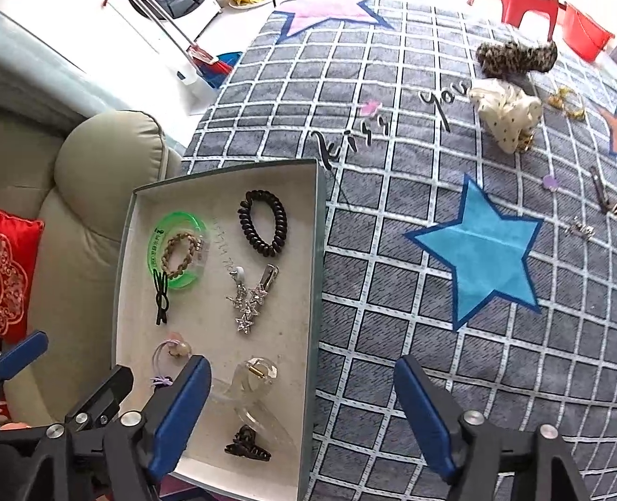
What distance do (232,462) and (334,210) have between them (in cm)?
25.4

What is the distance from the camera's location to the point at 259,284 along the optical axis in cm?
24.0

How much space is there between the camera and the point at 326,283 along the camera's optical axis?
0.780 ft

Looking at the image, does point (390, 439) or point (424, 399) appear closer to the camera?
point (424, 399)

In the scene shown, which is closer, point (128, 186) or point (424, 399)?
point (424, 399)

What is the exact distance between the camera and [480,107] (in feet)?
0.671

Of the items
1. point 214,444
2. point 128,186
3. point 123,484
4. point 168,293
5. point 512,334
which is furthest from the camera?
point 128,186

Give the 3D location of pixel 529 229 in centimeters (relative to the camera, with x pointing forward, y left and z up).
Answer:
(20.6, -19.7, 2.6)

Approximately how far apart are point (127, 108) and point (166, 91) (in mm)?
318

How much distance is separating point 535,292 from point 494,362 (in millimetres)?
72

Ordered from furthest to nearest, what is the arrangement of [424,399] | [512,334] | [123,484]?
[512,334]
[424,399]
[123,484]

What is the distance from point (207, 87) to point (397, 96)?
3.859ft

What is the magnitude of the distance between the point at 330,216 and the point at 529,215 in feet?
0.615

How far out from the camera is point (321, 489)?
19.2 cm

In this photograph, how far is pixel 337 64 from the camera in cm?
29.6

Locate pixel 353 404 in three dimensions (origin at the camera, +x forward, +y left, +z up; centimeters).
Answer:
(20.6, -3.7, -12.1)

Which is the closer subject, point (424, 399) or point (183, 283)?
point (424, 399)

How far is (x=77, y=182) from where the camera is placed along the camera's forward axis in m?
0.471

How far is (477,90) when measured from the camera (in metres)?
0.209

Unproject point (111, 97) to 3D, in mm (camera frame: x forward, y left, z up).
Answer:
(638, 581, 487)

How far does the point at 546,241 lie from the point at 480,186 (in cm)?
8.1

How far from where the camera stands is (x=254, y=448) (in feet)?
0.676

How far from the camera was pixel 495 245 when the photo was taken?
8.29 inches
